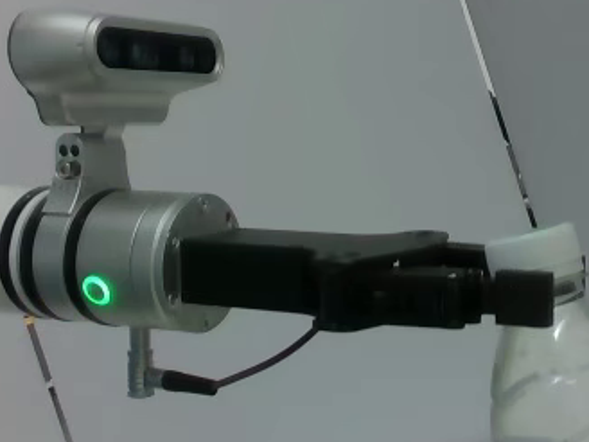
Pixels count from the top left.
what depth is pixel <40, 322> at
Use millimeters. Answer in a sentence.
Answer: Its depth is about 815 mm.
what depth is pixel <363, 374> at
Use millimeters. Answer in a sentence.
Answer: Its depth is about 870 mm.
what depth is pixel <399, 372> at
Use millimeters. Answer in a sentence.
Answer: Its depth is about 877 mm.
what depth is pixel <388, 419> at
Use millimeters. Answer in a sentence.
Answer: Its depth is about 874 mm.
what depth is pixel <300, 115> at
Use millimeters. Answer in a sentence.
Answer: Its depth is about 864 mm.
